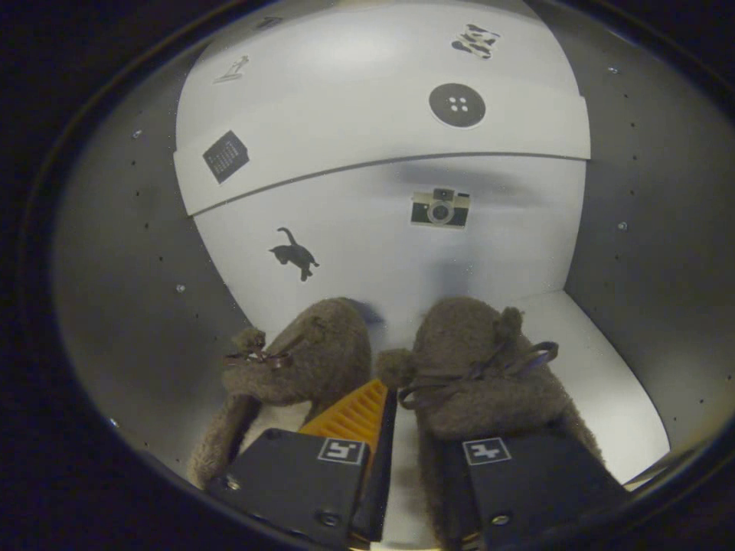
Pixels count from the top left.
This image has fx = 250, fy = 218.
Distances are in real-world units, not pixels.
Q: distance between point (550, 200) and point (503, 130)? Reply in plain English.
The real-world distance between point (550, 200) and point (503, 130) is approximately 75 millimeters.

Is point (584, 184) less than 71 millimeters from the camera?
No

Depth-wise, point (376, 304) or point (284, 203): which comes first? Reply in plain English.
Looking at point (376, 304) and point (284, 203), what sits nearer the lens is point (284, 203).

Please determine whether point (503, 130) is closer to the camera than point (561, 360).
Yes

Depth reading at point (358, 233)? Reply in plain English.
The camera's distance to point (358, 233) comes out to 185 millimeters.

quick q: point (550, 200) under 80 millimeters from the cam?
No

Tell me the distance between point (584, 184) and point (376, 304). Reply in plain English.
Point (376, 304) lies at a distance from point (584, 184) of about 225 millimeters.

